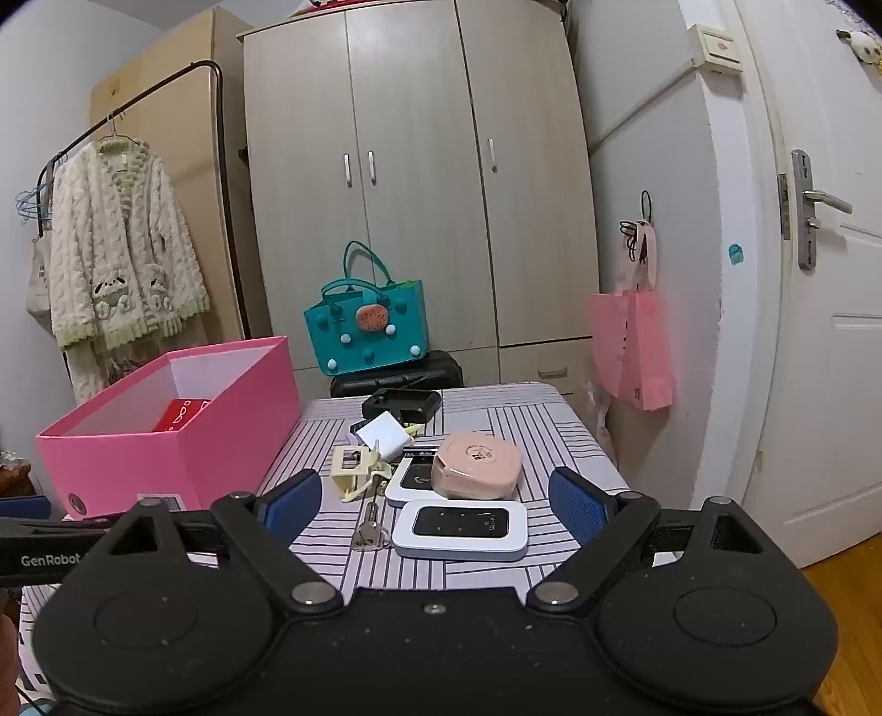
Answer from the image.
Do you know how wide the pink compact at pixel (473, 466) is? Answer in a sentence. The pink compact at pixel (473, 466) is roughly 74 millimetres across.
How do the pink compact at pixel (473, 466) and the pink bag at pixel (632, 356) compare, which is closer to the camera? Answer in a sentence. When the pink compact at pixel (473, 466) and the pink bag at pixel (632, 356) are compared by distance to the camera, the closer is the pink compact.
